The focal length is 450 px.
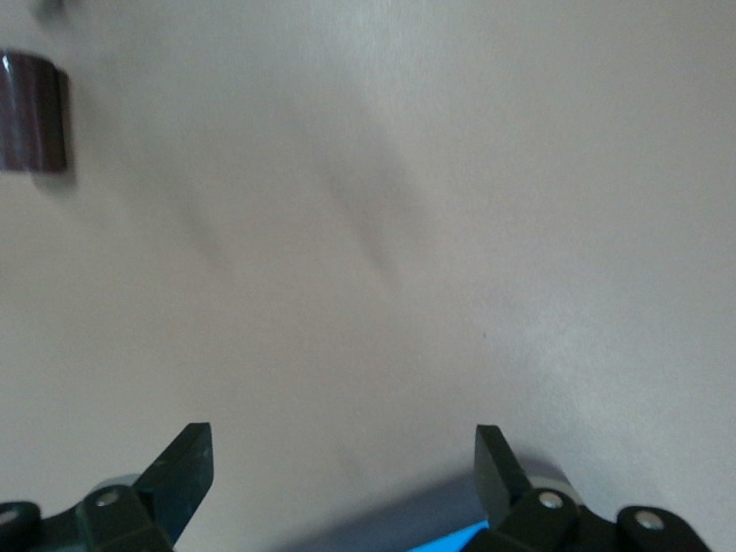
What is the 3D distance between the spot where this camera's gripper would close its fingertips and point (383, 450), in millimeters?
126

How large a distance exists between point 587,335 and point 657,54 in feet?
0.485

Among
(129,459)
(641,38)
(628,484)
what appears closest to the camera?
(641,38)

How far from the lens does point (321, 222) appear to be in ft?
0.833

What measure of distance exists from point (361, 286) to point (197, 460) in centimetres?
14.0

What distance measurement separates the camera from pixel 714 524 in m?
0.269

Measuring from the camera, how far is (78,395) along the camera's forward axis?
295 millimetres

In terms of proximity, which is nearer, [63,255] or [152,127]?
[152,127]

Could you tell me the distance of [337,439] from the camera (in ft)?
0.928

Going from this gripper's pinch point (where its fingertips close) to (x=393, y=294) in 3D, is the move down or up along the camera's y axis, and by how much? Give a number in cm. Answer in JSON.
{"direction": "up", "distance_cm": 5.4}

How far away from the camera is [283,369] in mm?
276

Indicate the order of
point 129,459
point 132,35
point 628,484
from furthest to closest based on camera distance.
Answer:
point 129,459, point 628,484, point 132,35

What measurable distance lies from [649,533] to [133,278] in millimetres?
278

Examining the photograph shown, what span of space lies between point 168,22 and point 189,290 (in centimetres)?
14.9

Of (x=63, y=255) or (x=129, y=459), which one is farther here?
(x=129, y=459)

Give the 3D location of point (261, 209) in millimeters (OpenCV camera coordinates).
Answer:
(-63, -41, 256)

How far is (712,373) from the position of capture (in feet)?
0.818

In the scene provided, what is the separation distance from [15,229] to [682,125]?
385mm

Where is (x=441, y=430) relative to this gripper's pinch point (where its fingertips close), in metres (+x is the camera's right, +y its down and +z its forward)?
(0.053, 0.030, 0.110)

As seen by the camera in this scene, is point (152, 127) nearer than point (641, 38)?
No

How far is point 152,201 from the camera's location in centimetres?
26.1

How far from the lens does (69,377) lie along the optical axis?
29.3 cm

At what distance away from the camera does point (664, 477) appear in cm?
26.6

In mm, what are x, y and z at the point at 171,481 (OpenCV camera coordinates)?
(-56, 56, 123)

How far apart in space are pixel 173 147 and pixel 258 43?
2.96 inches

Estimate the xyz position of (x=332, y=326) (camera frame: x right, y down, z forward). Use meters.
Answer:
(-0.023, 0.027, 0.266)

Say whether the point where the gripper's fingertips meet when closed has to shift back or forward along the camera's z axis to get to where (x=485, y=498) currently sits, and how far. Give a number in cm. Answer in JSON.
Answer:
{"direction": "back", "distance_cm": 2.8}
